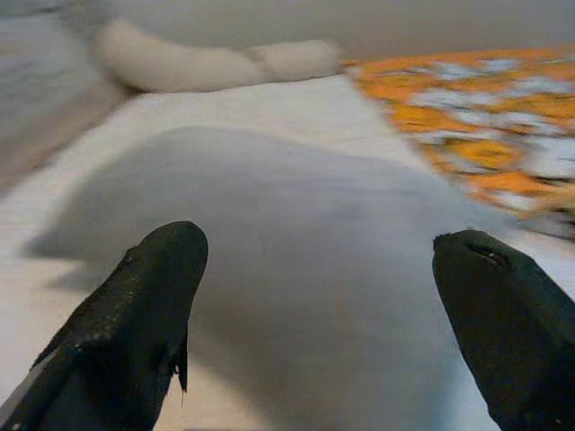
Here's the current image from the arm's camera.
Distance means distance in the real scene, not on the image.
how far the point at x=367, y=371 from the point at x=376, y=307

0.036 m.

Determine the distance from the point at x=301, y=365 to the point at x=82, y=317.

0.172 m.

How far is the point at x=333, y=351 from me, looking through this camera?

0.209 m.

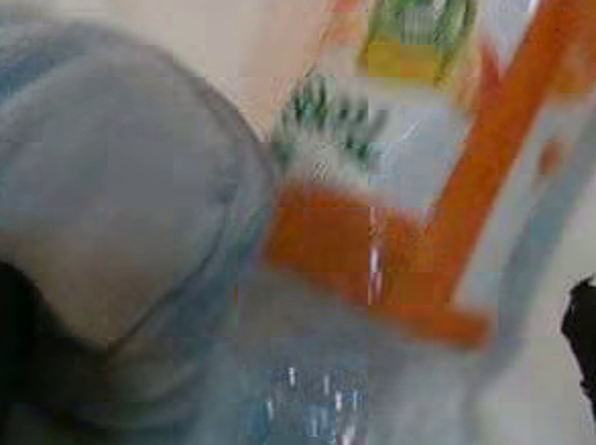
how far the point at x=76, y=226 from the point at x=21, y=391

0.020 m.

Determine the distance from the point at x=165, y=173 to the point at x=468, y=443.

0.093 m.

How far is the point at x=76, y=226 from me, looking through this camera?

0.093 m.

